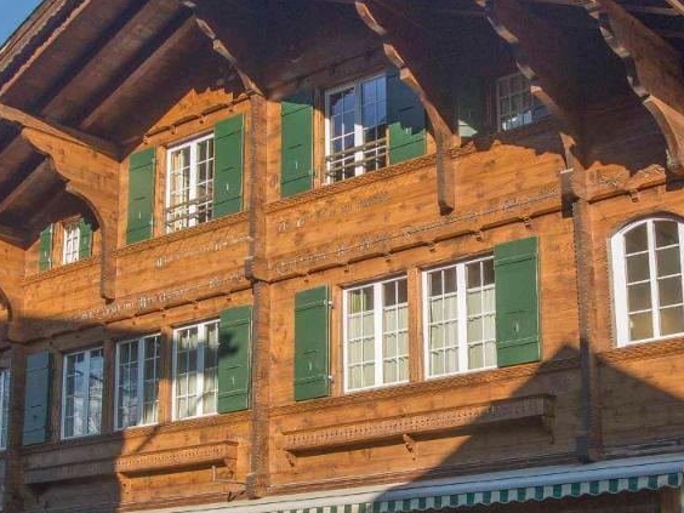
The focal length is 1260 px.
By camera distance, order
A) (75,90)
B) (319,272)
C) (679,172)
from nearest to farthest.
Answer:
(679,172) < (319,272) < (75,90)

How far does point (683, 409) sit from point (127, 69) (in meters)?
10.6

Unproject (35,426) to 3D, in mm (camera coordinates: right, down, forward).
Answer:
(-4878, 2722, 20348)

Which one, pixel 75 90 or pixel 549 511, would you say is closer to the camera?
pixel 549 511

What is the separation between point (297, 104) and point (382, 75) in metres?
1.50

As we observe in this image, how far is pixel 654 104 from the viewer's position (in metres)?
12.9

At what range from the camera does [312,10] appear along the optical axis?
17.6m

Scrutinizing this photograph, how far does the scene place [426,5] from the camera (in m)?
15.4

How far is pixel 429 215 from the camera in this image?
15548 millimetres

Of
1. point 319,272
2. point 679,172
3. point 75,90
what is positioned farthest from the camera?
point 75,90

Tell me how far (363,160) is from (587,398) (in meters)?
4.98

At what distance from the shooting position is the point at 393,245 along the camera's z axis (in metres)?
15.7

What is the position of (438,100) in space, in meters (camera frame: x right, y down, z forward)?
(1.18, -1.89, 15.43)

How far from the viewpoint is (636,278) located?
45.0 ft

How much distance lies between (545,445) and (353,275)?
3.73m

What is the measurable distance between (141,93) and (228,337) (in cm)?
448

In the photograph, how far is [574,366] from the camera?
13724 mm

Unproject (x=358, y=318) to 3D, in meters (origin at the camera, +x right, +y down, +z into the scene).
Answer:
(0.21, 0.80, 16.25)

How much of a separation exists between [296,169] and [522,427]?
5301 millimetres

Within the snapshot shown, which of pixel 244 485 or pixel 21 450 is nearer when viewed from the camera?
pixel 244 485

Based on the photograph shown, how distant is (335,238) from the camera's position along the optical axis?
1662 cm

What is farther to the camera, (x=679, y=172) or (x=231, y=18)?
(x=231, y=18)

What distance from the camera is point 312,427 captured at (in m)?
16.2
